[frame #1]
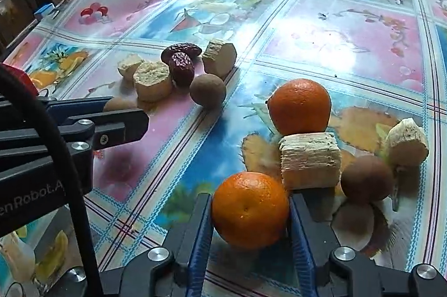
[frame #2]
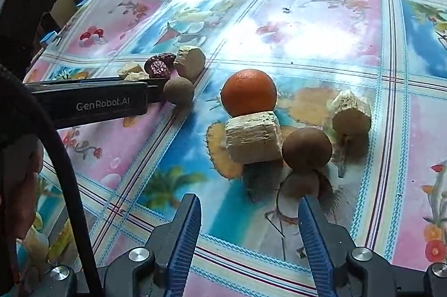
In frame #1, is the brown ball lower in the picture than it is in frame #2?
no
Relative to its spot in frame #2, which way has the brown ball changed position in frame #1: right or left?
left
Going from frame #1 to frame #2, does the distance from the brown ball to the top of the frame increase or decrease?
increase
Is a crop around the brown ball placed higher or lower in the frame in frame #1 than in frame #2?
higher
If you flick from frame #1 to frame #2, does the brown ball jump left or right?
right
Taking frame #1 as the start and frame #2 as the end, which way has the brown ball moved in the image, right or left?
right
